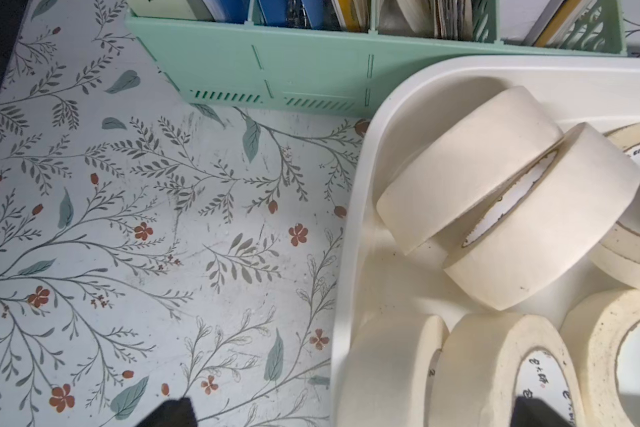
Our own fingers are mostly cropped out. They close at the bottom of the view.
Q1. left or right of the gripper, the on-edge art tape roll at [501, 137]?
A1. Right.

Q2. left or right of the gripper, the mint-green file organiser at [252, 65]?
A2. Left.

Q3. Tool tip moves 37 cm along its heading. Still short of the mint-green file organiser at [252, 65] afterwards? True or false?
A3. False.

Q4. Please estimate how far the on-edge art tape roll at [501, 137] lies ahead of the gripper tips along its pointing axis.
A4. 4.2 in.

